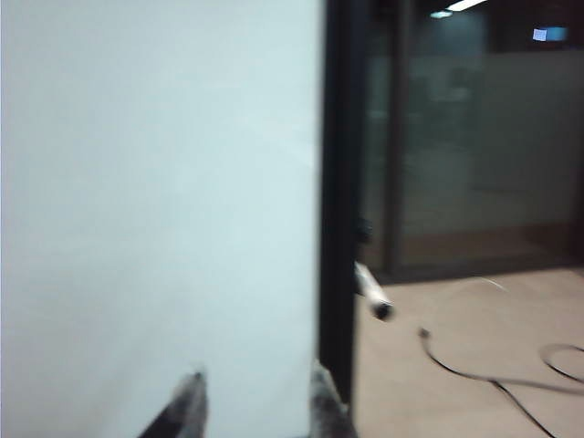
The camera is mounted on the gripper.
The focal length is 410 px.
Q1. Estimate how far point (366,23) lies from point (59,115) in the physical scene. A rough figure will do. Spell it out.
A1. two hundred thirty-seven millimetres

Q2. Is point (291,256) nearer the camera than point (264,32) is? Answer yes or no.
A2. no

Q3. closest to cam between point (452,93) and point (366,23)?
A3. point (366,23)

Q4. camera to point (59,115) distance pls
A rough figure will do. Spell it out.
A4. three hundred nine millimetres

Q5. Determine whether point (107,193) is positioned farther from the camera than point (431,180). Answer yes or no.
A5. no

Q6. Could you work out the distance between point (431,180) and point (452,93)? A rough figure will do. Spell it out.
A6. four hundred sixty-four millimetres

